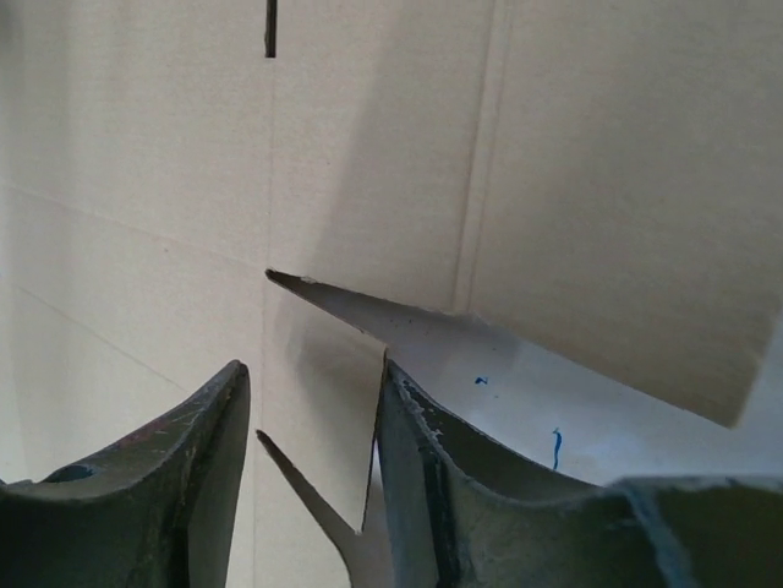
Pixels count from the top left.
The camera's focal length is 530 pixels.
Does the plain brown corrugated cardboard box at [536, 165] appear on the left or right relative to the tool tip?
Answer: right
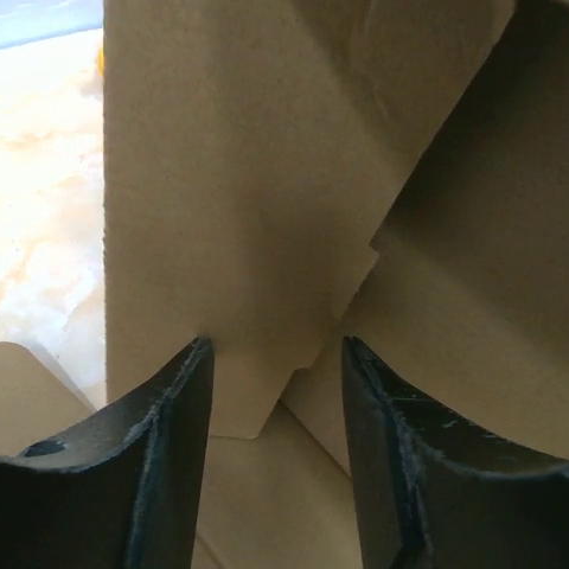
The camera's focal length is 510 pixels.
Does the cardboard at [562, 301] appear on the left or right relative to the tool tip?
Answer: right
